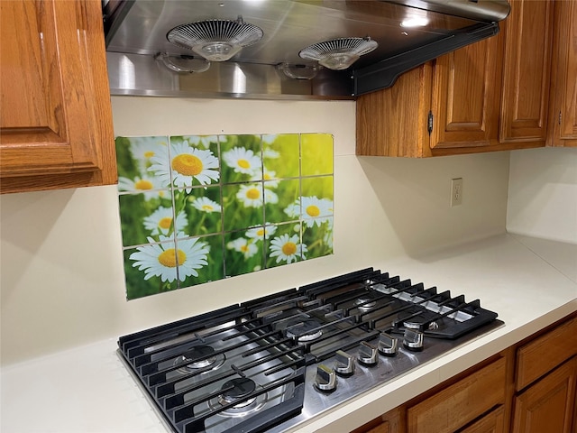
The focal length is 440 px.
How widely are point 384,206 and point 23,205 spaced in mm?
1153

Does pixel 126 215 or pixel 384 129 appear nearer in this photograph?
pixel 126 215

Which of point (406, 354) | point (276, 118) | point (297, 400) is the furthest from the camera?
point (276, 118)

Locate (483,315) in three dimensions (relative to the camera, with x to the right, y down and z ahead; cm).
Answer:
(52, 26, 117)

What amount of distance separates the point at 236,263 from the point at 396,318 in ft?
1.59

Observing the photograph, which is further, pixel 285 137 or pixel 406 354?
pixel 285 137

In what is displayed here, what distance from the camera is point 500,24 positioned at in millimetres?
1422

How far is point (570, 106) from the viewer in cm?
159

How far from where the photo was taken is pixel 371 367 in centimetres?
96

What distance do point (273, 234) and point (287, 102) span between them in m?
0.41

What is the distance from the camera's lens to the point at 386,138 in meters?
1.40

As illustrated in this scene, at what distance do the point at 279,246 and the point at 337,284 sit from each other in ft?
0.74

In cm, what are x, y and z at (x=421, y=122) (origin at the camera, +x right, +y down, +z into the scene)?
(39, -28, 128)

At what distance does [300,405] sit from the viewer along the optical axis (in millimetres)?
812

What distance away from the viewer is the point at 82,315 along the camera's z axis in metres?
1.09

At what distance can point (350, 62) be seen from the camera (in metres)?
1.19

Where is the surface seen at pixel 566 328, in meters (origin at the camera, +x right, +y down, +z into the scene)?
(0.84, 0.34, 1.33)

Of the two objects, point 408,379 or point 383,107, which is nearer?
point 408,379

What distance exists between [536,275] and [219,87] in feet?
4.05

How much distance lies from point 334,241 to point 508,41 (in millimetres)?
880

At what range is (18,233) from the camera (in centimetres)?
98

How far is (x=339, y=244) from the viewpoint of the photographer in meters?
1.54

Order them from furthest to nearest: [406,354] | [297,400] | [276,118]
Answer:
[276,118]
[406,354]
[297,400]
